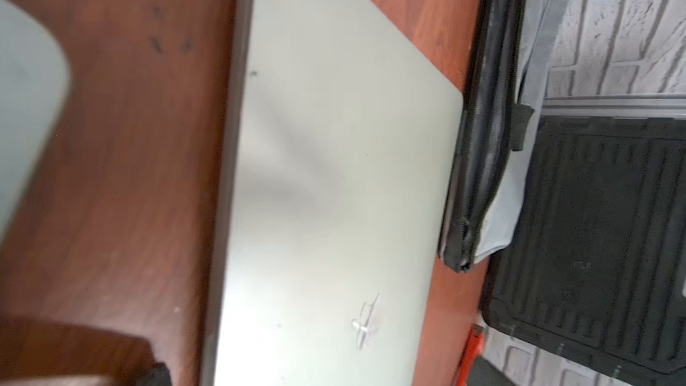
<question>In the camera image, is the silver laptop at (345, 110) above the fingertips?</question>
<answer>Yes.</answer>
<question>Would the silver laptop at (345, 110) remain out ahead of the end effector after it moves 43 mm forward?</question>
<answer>Yes.</answer>
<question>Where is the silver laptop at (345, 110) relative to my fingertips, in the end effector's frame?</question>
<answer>Right by 10 mm, then up by 58 mm, then forward by 76 mm.</answer>
